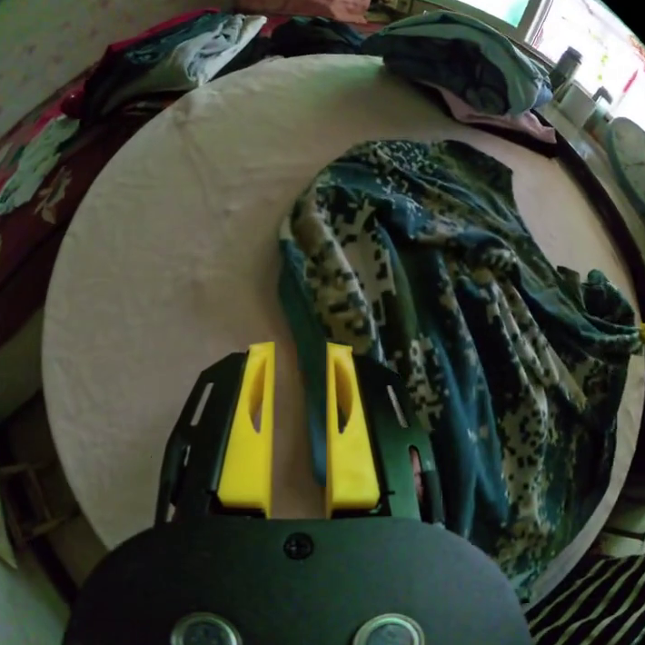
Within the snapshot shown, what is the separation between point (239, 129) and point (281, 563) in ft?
1.398

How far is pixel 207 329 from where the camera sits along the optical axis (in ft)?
0.658

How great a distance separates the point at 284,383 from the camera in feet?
0.632

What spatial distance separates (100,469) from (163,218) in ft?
0.873

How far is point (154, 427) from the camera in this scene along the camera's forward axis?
0.172m

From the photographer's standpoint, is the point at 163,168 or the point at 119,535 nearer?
the point at 119,535

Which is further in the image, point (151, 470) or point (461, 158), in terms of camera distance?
point (461, 158)

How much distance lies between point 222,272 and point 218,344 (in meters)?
0.069

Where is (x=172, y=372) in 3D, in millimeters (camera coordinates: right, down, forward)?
(-126, 40, 187)

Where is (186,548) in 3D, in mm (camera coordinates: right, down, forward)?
(-29, 49, 36)

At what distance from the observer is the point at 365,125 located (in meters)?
0.312

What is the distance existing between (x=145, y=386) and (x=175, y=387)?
1.21 inches

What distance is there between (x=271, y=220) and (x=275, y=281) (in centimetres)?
7.1

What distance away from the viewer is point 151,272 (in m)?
0.213

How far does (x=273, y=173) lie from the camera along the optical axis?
0.868 feet

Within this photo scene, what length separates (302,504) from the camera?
16.6 centimetres

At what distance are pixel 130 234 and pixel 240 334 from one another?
18.5 cm

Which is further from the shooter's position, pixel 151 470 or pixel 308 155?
pixel 308 155

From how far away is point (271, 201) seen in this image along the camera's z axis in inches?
9.91

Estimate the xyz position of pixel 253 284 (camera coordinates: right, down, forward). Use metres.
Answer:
(-0.060, -0.034, 0.218)

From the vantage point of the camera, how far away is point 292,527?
4.4cm
